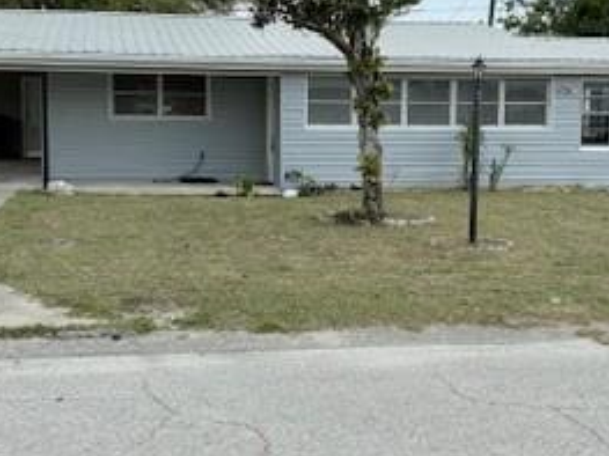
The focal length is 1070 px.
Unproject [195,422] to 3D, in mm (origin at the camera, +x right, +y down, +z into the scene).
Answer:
(-507, 906, 5016)

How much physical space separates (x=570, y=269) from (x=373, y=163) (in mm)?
3772

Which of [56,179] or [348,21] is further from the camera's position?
[56,179]

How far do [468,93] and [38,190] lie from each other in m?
7.63

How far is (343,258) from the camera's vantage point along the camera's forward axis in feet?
33.7

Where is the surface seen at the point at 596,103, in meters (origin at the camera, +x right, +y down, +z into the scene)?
(5.36, -2.30, 19.50)

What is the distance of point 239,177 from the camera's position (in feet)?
63.4

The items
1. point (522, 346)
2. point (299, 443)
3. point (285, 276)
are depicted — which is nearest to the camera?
point (299, 443)

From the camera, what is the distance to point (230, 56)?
1753 centimetres

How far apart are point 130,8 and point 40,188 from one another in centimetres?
1162

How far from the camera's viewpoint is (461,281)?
8973 mm

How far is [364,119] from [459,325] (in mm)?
6100

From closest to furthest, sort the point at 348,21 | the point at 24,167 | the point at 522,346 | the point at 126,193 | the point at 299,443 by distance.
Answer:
the point at 299,443
the point at 522,346
the point at 348,21
the point at 126,193
the point at 24,167

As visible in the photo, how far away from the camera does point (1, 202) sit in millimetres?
15097

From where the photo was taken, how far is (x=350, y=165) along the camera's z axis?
60.2 ft

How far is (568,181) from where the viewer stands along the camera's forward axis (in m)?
19.4

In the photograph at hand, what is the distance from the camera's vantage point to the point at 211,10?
30.5 metres

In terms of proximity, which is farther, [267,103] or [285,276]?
[267,103]

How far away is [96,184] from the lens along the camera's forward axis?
18.3m

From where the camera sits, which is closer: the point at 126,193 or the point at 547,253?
the point at 547,253

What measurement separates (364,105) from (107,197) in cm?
494

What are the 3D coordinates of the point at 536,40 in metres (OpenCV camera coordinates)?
(4.85, -3.94, 22.23)

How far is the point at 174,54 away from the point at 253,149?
2.78m
